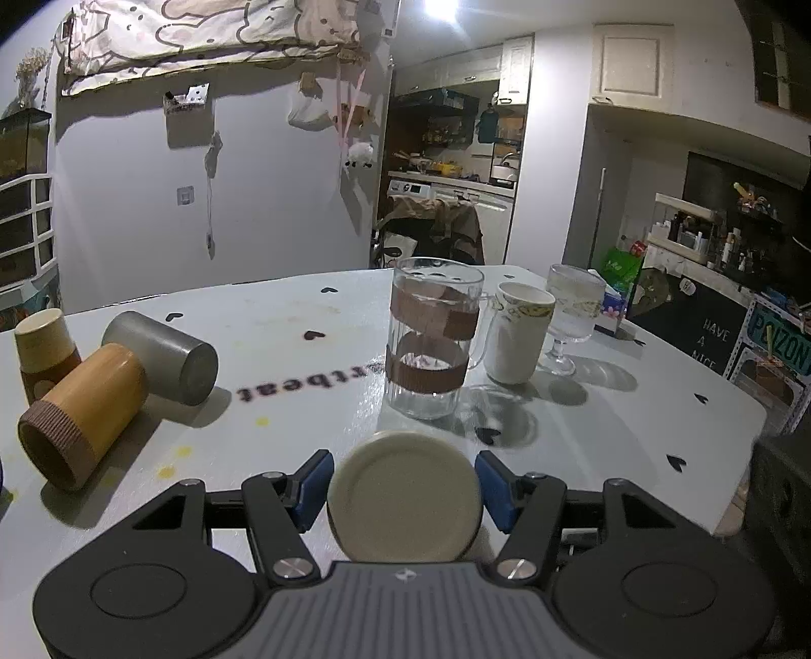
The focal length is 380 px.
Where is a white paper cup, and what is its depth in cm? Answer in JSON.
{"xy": [520, 332], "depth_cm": 35.1}
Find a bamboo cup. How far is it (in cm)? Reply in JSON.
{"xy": [84, 411], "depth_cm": 19.3}
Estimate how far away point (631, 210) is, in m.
1.709
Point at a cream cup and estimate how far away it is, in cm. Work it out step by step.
Position in the image: (404, 496)
Edge pixels: (327, 497), (481, 497)
Size in the image = 481 - 327 = 154 px
Actual size ≈ 5.0 cm
Depth = focal length · actual size / size in the image = 380 · 5.0 / 154 = 12.3 cm
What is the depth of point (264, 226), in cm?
107.8
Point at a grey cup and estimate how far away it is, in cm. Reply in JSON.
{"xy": [162, 355], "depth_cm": 27.2}
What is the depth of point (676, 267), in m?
1.291
